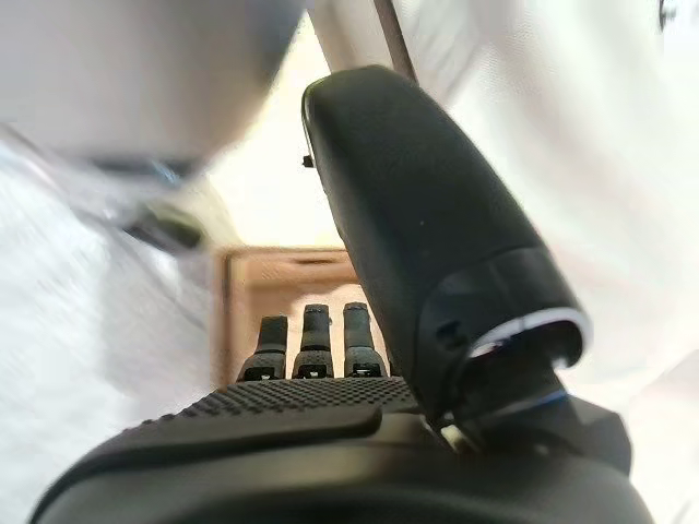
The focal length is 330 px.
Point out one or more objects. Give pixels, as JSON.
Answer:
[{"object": "basket", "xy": [280, 290]}]

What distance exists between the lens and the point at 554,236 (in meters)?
0.498
